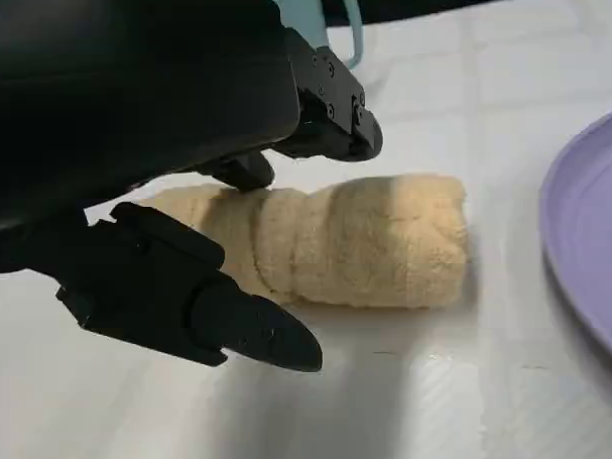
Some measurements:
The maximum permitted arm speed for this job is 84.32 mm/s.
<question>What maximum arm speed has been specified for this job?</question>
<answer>84.32 mm/s</answer>
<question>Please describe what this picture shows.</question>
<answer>A black robotic gripper is positioned over a rolled, pale yellow towel on a white surface, with part of a round purple object at the right and a light teal object at the top.</answer>
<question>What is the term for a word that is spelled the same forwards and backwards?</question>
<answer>Such a word is called a palindrome.</answer>
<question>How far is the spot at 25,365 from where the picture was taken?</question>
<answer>25 cm</answer>
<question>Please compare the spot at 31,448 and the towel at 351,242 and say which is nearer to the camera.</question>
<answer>The towel at 351,242</answer>
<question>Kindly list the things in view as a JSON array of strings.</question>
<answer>["black gripper", "pale yellow towel", "round purple object", "light teal object", "white surface"]</answer>
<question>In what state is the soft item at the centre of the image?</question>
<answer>It is rolled up.</answer>
